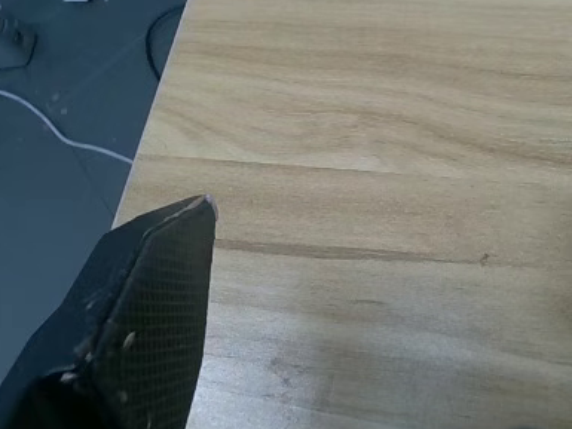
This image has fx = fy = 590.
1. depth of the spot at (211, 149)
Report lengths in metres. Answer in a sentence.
From where the picture was taken, the spot at (211, 149) is about 0.175 metres away.
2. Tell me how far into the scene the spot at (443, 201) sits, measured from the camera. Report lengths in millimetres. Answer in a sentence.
Relative to the camera, the spot at (443, 201) sits at a depth of 144 millimetres.
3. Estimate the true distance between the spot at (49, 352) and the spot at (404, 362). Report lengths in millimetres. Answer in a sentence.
The distance separating the spot at (49, 352) and the spot at (404, 362) is roughly 86 millimetres.
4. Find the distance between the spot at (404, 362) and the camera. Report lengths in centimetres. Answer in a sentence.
The range from the camera to the spot at (404, 362) is 13.4 centimetres.
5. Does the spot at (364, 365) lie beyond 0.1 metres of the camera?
Yes
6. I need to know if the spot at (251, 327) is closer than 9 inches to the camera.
Yes
